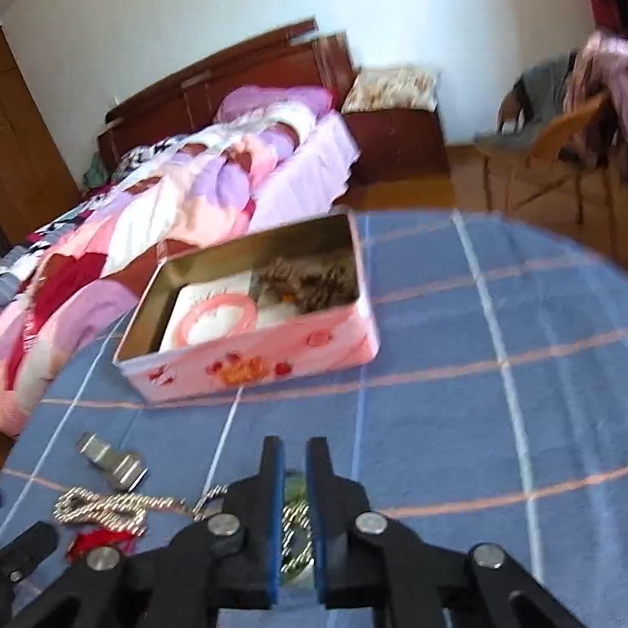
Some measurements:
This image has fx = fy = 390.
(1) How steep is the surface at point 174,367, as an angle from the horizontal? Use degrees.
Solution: ~88°
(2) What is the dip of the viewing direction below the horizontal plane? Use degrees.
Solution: ~35°
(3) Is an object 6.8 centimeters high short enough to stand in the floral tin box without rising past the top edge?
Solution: nope
